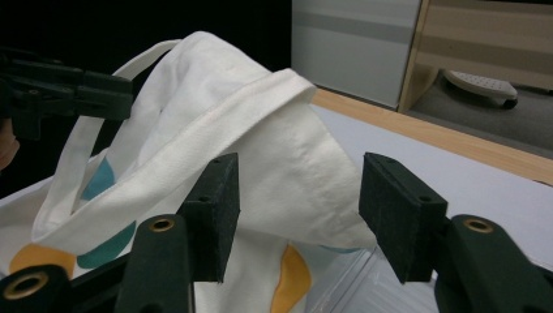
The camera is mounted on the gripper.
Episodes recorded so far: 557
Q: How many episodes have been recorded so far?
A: 557 episodes have been recorded so far.
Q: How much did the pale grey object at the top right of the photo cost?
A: Can't tell from the photo.
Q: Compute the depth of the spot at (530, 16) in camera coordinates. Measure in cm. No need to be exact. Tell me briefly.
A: About 103 centimeters.
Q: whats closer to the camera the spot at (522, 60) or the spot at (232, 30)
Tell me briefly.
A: That's the spot at (522, 60).
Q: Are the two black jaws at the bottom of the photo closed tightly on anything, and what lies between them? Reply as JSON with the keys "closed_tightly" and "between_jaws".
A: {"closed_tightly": false, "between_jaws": "white fabric"}
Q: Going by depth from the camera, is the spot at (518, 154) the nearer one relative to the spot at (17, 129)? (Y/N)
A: N.
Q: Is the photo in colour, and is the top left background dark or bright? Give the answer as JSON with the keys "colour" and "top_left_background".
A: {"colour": true, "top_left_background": "dark"}
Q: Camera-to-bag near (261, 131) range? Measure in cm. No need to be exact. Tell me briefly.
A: Maybe 16 centimeters.
